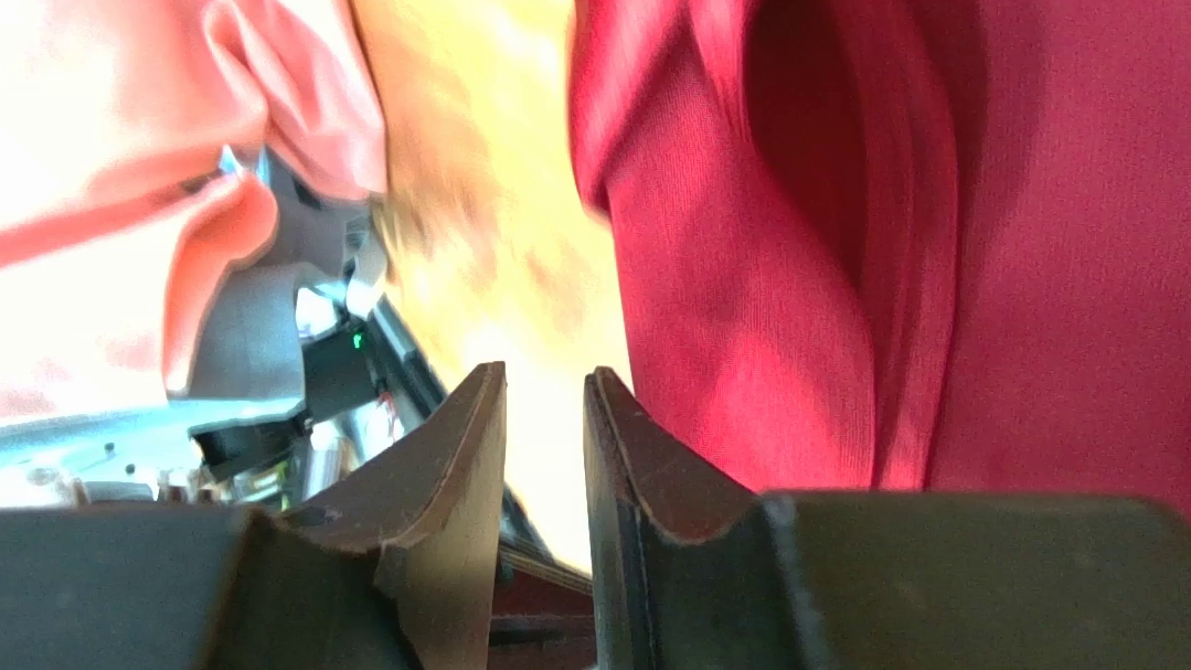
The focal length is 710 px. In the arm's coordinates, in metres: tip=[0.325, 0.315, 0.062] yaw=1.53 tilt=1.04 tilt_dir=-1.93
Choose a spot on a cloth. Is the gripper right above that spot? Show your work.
Cloth: pixel (914, 94)
Where the gripper would land: (716, 302)
Error right in the picture: about 0.036 m
Error up in the picture: about 0.063 m
Picture right, in the arm's axes = (cos(yaw), sin(yaw)) = (cos(1.53), sin(1.53)) = (0.041, 0.999)
Picture up, in the arm's axes = (-sin(yaw), cos(yaw)) = (-0.999, 0.041)
Move = error right * picture right + error up * picture up = 0.036 * (0.041, 0.999) + 0.063 * (-0.999, 0.041) = (-0.061, 0.039) m
Goal = tip + move = (0.325, 0.315) + (-0.061, 0.039) = (0.264, 0.354) m
Length of the move = sqrt((-0.061)^2 + 0.039^2) = 0.072 m
Lined up (within 0.02 m)? 0.072 >= 0.02, so no
